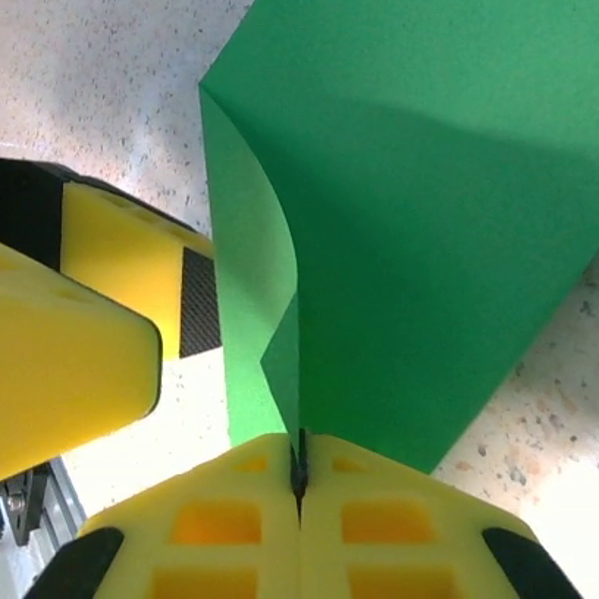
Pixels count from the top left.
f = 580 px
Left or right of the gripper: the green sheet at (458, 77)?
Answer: I'm going with right.
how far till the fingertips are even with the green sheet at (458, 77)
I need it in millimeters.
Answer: Approx. 54 mm.
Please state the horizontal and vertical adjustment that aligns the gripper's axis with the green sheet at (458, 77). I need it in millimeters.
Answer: Go 33 mm to the right and 52 mm up.
